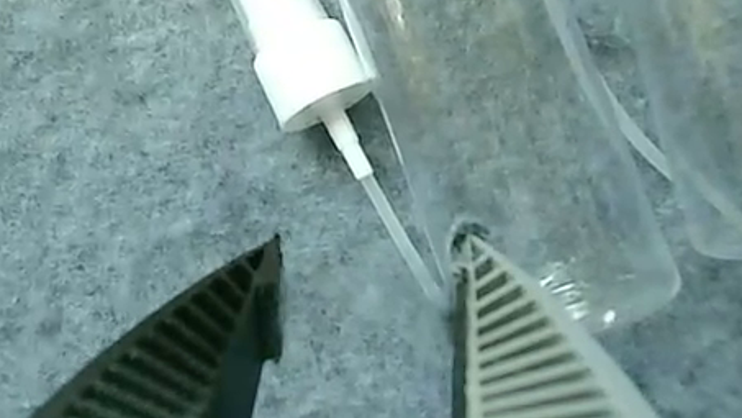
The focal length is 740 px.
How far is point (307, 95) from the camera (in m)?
0.155
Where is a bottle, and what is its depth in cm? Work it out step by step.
Position in the image: (511, 154)
Edge pixels: (380, 103), (573, 25)
Span in pixels = √((573 - 380)² + (103 - 25)²) = 208 px
Physical span ≈ 4.5 cm
Distance from the camera = focal length · physical span / span in pixels = 740 · 4.5 / 208 = 16.0 cm
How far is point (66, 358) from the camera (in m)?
0.188
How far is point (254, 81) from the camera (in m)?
0.179
